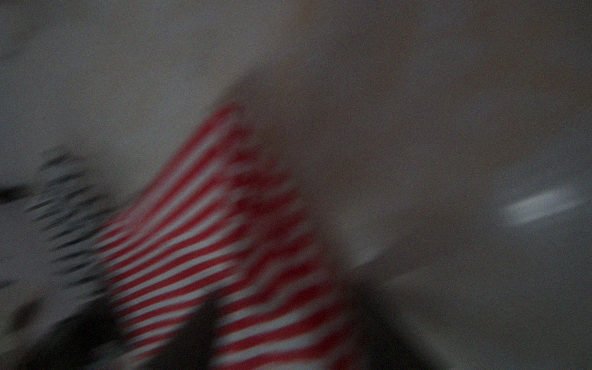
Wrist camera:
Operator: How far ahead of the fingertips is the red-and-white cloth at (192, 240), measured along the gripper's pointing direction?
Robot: 0.040 metres
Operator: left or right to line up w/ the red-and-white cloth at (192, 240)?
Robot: left
